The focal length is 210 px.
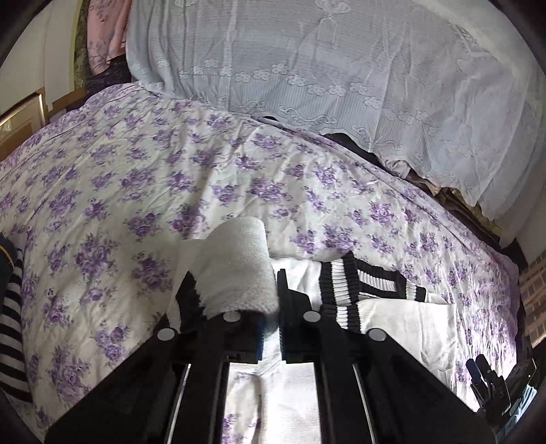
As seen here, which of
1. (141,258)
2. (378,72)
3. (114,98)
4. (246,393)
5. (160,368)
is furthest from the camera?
(114,98)

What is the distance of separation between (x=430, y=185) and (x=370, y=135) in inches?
10.64

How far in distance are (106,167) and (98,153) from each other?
7.3 centimetres

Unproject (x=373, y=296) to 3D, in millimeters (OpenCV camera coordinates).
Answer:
(157, 111, 281)

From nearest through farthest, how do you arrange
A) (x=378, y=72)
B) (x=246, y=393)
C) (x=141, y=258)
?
(x=246, y=393) → (x=141, y=258) → (x=378, y=72)

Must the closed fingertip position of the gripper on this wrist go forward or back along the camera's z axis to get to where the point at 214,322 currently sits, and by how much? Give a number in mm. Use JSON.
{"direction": "back", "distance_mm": 58}

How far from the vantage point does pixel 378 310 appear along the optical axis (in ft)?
0.847

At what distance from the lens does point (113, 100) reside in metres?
0.474

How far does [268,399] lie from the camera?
0.504ft

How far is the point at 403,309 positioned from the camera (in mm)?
265

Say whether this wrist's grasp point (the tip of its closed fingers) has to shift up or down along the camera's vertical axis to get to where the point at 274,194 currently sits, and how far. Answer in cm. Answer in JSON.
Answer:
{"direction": "up", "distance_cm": 8.7}

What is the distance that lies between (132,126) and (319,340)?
0.607 metres

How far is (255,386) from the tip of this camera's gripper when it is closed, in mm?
134

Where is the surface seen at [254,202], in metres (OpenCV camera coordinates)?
(-0.026, -0.035, 0.336)

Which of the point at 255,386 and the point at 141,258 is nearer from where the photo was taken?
the point at 255,386

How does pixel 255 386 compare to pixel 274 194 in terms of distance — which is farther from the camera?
pixel 274 194

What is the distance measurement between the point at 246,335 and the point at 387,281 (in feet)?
1.076

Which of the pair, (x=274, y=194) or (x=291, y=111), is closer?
(x=274, y=194)

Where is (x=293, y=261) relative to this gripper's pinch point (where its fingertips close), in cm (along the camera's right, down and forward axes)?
(3.0, 1.3, 13.8)

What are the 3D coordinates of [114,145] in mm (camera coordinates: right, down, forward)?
(-359, -182, 359)

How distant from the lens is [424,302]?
11.44 inches

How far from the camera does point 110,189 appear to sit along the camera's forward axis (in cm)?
27.9

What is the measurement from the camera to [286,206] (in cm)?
35.3

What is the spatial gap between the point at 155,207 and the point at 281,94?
0.486 metres

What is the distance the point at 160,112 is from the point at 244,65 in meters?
0.287

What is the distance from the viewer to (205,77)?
537 mm

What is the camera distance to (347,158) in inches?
20.31
